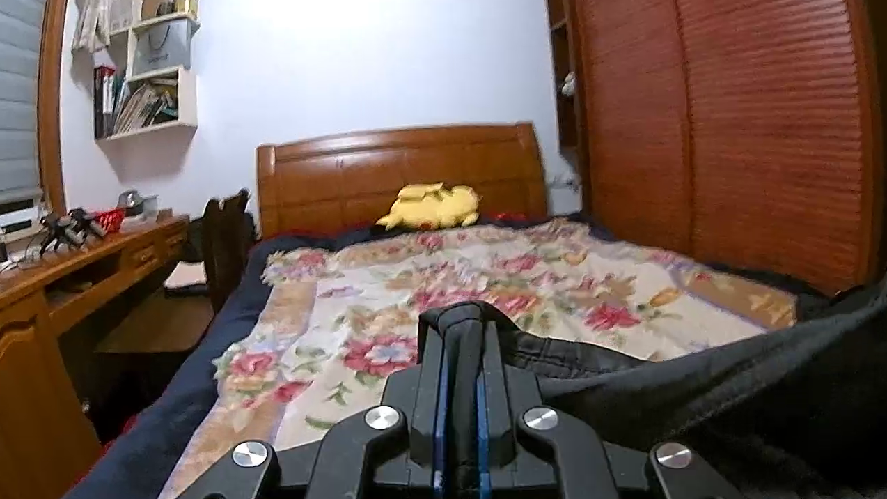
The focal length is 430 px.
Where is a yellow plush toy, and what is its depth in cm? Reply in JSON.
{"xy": [436, 205], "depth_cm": 186.0}
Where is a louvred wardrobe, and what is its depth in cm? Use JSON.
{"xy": [752, 75], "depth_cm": 91.9}
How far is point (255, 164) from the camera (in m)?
1.91
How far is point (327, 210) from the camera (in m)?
1.93
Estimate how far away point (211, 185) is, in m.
1.86
